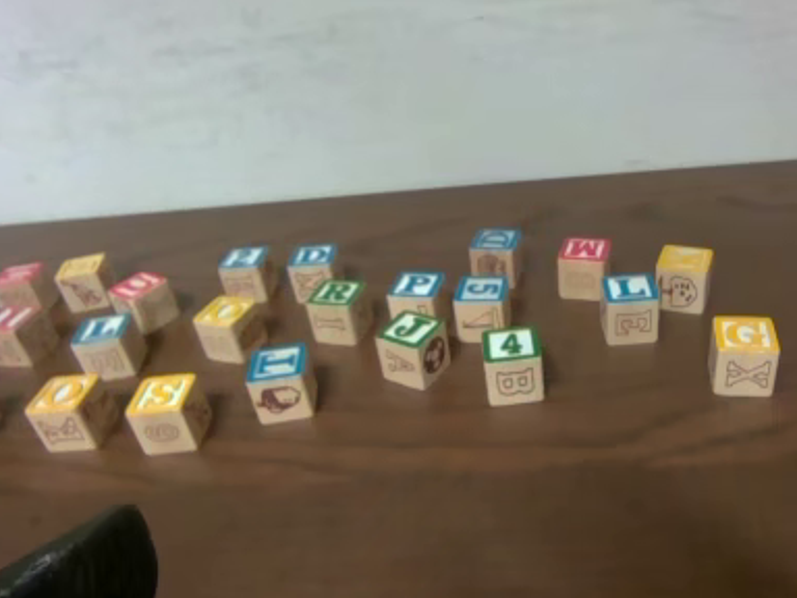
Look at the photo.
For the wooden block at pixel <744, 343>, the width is 3.3 centimeters.
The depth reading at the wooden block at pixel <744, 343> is 34.1 centimeters.
